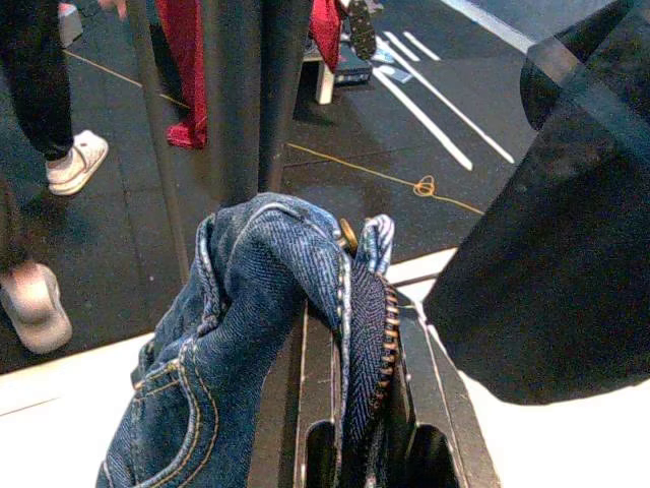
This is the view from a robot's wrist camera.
estimated depth of the surface at x=104, y=320 ... 873 mm
measured depth of the surface at x=63, y=306 ... 878 mm
deeper of the surface at x=258, y=228 and the surface at x=368, y=440 ... the surface at x=258, y=228
the surface at x=129, y=279 distance from lens ... 946 mm
farther object (the surface at x=74, y=402 | the surface at x=472, y=455) ... the surface at x=74, y=402
distance between the surface at x=368, y=440 and the surface at x=104, y=320 ... 944 mm
